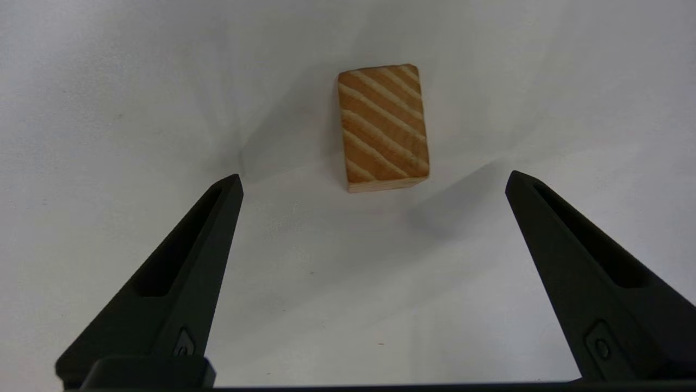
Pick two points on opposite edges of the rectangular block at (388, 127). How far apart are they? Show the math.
True size ~ 2.4 cm
Opposite edges: (342, 132), (425, 123)
Apparent size = sqrt((425 - 342)**2 + (132 - 123)**2) = 83 px
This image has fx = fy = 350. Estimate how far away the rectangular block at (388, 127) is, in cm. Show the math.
Distance = focal length * true size / apparent size = 350 * 2.4 / 83 = 10.1 cm
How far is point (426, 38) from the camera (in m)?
0.101
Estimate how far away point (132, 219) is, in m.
0.137
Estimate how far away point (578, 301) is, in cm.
8.7
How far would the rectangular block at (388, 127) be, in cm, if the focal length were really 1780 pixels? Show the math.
Distance = focal length * true size / apparent size = 1780 * 2.4 / 83 = 51.5 cm
